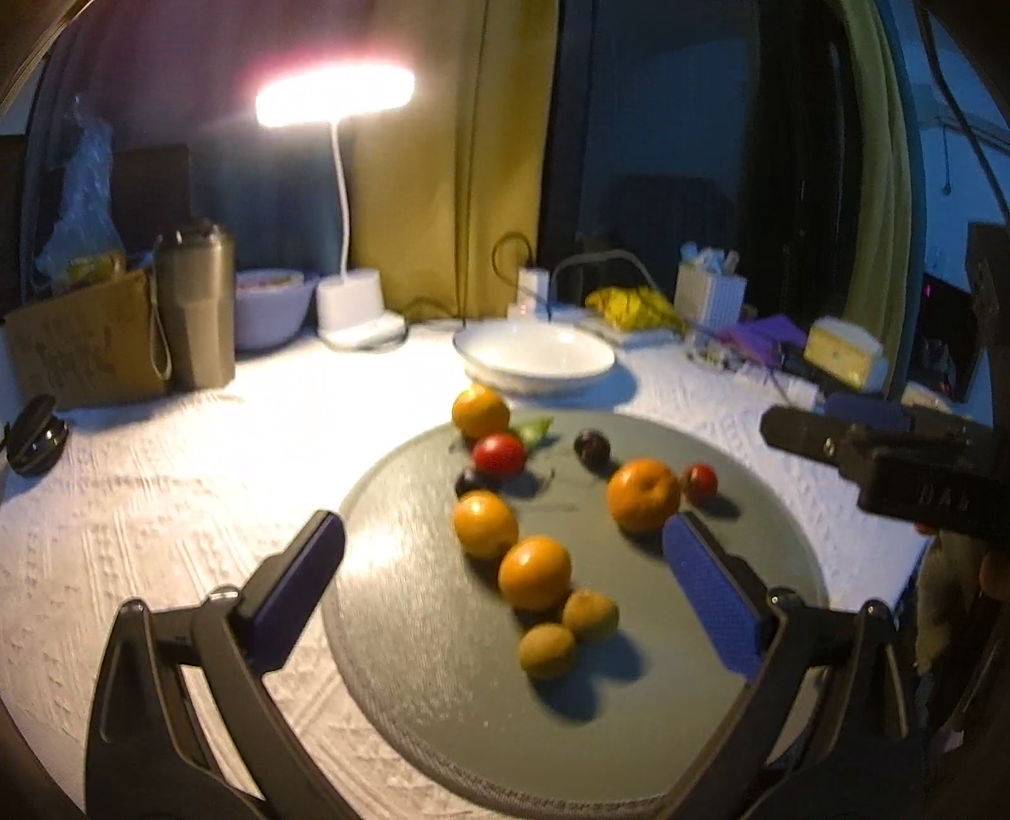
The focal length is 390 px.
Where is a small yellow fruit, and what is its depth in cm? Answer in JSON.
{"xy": [485, 525], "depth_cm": 18.3}
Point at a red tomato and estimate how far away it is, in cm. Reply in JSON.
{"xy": [499, 456], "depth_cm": 24.4}
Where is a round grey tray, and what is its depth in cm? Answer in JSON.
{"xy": [422, 633], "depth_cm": 15.2}
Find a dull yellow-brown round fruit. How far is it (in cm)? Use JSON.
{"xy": [548, 644], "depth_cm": 13.4}
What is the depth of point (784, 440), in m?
0.13
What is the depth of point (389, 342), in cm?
47.1
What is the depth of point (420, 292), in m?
0.54
